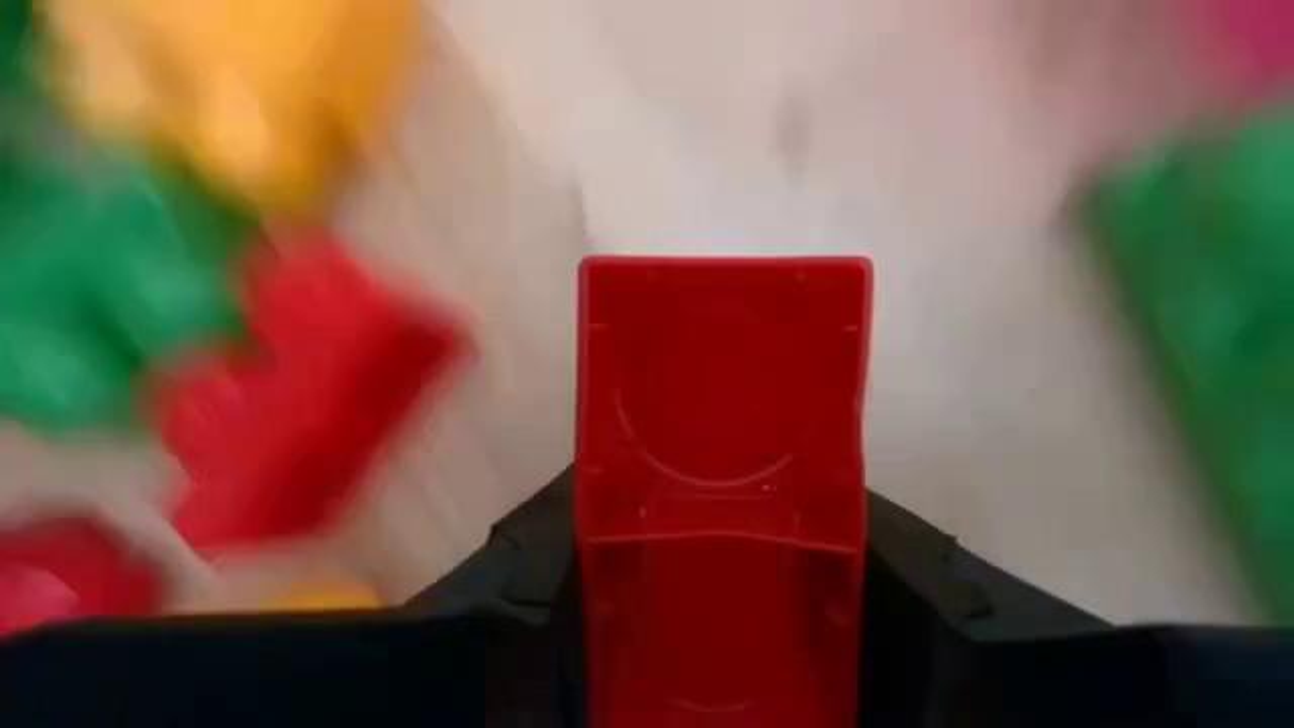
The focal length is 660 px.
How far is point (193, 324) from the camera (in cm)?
13.5
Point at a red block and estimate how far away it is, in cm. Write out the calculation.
Position in the image: (720, 502)
Edges: (577, 493), (864, 493)
Size in pixels = 864 - 577 = 287 px
Real size ≈ 3.2 cm
Depth = focal length × real size / size in pixels = 660 × 3.2 / 287 = 7.4 cm
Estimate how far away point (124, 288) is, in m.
0.133
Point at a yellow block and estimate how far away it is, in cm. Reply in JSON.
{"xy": [253, 81], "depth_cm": 13.0}
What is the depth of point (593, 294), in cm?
7.3
